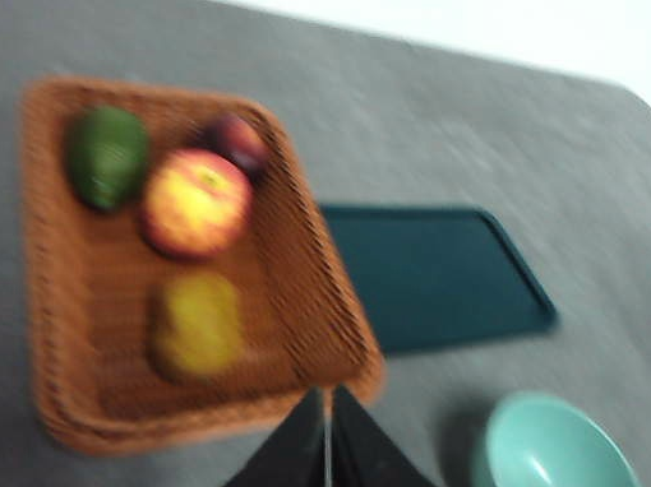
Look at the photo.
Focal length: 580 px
How far must I push the gripper forward so the fingertips line up with the golden fruit?
Answer:
19.9cm along the approach axis.
What would it take, sideways and vertically, for the arm to point at the green fruit?
Answer:
15.1cm to the left and 0.3cm up, roughly.
Relative to my gripper, is the golden fruit on the left or the right?
Answer:
That's left.
How far does the TCP still need to travel forward to reach the level of the green fruit?
Answer:
That'd be 28.8cm.
